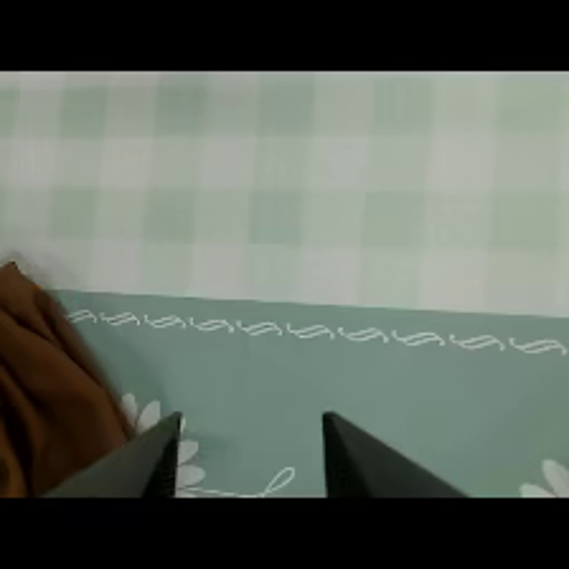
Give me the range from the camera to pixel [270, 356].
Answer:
About 40.7 cm.
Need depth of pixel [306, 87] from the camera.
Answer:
About 42.0 cm.
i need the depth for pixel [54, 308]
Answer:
About 44.0 cm.
